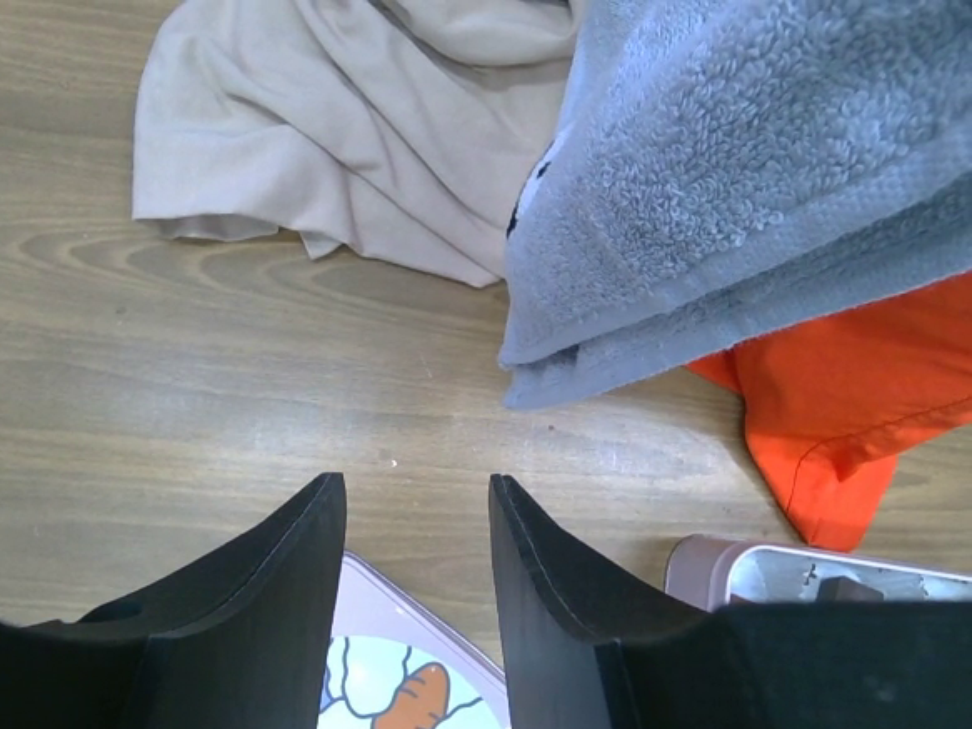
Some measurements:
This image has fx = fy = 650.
Input: Which of the beige cloth at (377, 129) and the grey towel at (756, 170) is closer to the fingertips? Tell me briefly.
Output: The grey towel sits closer.
